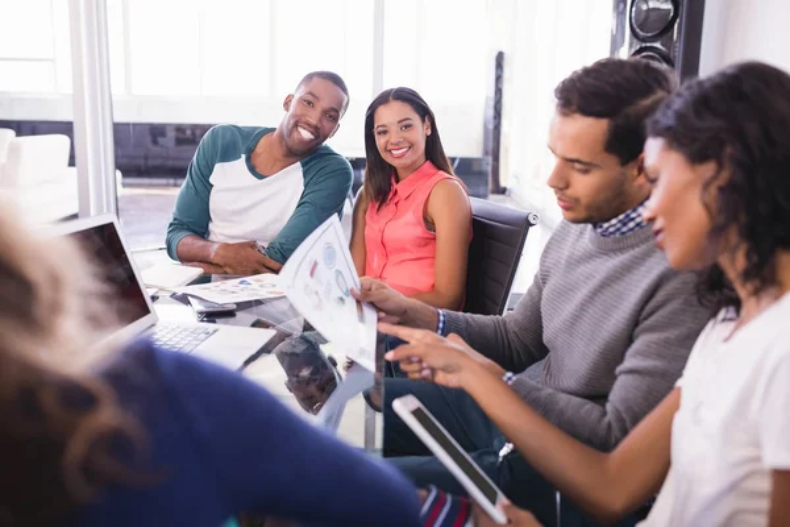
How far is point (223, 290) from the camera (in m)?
2.111
